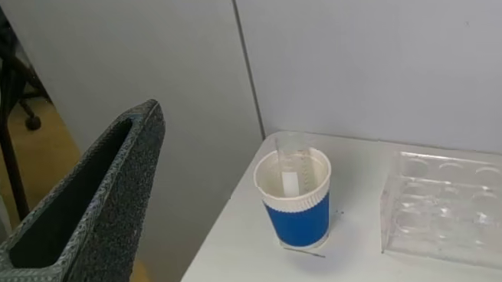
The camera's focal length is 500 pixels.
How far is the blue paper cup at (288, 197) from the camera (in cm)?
51.5
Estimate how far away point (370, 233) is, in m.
0.567
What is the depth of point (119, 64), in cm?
76.4
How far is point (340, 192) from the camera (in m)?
0.624
